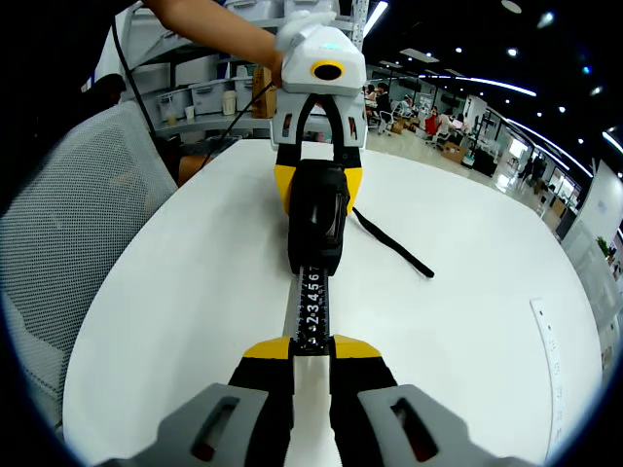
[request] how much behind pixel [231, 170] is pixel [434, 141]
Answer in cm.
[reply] 339.8
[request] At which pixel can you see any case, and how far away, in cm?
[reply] [318, 219], 15.9 cm
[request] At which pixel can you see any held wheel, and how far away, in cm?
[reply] Not in the image.
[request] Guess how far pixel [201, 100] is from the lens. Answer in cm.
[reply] 90.7
